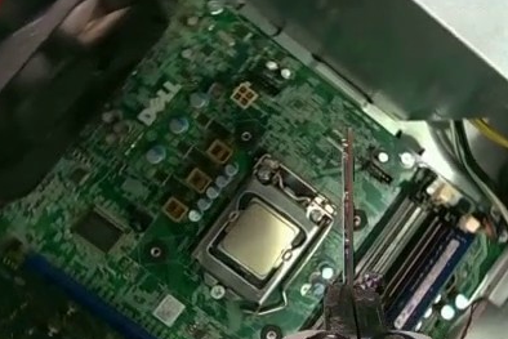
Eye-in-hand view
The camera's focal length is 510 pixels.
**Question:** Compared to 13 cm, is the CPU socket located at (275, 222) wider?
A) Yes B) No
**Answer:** B

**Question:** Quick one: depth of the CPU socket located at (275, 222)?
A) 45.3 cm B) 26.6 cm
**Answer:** B

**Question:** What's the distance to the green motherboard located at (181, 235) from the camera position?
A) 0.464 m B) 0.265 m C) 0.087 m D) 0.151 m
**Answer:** B

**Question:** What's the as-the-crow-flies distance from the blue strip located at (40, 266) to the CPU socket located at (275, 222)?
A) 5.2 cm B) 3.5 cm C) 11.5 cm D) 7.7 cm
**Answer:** C

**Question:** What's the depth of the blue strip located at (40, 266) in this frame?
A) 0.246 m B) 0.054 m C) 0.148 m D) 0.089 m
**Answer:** A

